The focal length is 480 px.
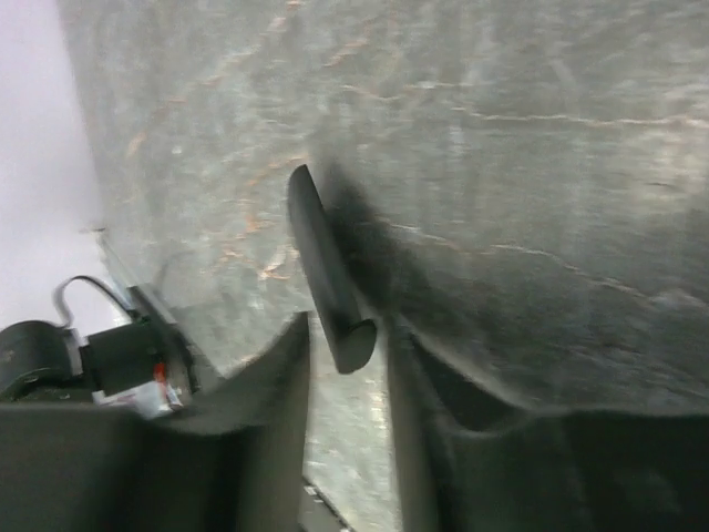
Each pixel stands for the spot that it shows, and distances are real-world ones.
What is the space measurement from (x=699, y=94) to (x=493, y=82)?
0.041 metres

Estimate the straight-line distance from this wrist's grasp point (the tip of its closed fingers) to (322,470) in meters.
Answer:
0.124

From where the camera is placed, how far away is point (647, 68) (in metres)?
0.082

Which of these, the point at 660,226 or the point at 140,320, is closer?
the point at 660,226

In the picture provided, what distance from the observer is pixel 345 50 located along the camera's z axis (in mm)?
146

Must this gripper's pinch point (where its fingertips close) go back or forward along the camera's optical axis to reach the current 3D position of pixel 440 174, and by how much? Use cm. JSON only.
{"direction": "back", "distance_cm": 2.3}

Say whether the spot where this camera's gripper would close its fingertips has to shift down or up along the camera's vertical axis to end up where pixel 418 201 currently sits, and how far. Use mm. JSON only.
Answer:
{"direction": "up", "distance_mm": 36}

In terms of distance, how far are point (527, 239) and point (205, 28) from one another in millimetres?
193

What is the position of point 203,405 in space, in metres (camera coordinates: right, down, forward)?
(-0.025, 0.023, 0.079)

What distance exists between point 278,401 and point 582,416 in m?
0.056

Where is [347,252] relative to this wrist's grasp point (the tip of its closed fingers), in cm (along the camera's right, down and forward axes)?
(-0.1, -2.2, 2.3)

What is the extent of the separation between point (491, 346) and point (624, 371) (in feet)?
0.114

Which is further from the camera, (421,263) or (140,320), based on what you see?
(140,320)

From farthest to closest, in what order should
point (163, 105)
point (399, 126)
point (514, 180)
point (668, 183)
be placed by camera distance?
point (163, 105)
point (399, 126)
point (514, 180)
point (668, 183)

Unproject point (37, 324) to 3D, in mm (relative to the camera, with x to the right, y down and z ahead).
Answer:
(-282, 52, 423)

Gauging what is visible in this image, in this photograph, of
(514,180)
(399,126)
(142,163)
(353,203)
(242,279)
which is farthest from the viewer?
(142,163)

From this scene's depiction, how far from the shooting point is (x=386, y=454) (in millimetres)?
185

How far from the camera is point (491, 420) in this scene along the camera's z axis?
70mm

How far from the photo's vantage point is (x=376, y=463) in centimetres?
19.3

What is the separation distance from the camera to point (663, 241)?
8.6 centimetres

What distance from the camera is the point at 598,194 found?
94mm

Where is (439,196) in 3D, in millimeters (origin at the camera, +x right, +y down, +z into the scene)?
(23, -19, 129)

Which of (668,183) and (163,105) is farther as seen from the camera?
(163,105)

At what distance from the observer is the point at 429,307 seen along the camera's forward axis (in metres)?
0.143

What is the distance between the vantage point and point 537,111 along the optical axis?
0.100 metres

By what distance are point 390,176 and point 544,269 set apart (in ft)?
0.181

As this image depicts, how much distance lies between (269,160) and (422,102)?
0.312 ft
